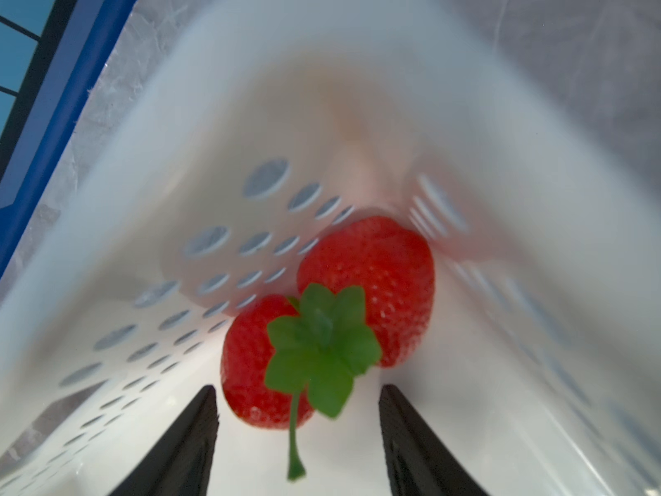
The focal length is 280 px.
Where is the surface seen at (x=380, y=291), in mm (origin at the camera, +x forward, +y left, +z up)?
(75, -13, -11)

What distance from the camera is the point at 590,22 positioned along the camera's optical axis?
90 millimetres

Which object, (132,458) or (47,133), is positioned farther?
(47,133)

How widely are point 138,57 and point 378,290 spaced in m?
0.173

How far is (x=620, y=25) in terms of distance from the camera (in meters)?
0.088

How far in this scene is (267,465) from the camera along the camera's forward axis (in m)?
0.122

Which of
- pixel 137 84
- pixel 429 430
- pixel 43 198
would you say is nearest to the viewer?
pixel 429 430

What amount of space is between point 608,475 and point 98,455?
0.228 m

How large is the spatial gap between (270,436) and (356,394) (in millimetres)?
45

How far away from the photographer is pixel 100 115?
0.485ft

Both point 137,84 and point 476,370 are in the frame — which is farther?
point 137,84

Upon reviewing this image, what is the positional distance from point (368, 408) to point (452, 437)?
0.093 feet

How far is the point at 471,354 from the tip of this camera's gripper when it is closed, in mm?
59

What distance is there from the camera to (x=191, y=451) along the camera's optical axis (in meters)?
0.070

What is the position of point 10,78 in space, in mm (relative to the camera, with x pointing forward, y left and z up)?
(140, 188, 93)

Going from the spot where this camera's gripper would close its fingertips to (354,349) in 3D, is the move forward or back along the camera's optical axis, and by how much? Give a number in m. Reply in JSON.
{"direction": "back", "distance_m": 0.034}

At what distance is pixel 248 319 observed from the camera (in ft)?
0.294

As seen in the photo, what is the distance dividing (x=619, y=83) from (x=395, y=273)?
0.084 meters

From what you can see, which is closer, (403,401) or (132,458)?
(403,401)

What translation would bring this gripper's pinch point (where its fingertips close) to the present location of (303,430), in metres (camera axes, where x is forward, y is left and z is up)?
(0.021, 0.001, -0.022)

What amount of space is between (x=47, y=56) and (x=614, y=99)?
10.46 inches

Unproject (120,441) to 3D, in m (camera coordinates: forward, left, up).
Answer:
(0.145, 0.119, -0.101)

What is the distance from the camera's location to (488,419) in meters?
0.099

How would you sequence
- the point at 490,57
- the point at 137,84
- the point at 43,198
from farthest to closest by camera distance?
the point at 43,198 > the point at 137,84 > the point at 490,57

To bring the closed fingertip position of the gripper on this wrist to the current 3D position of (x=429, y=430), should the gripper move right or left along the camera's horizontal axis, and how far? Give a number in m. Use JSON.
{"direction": "right", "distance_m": 0.036}

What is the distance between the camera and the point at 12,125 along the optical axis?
0.153 metres

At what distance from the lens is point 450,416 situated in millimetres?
102
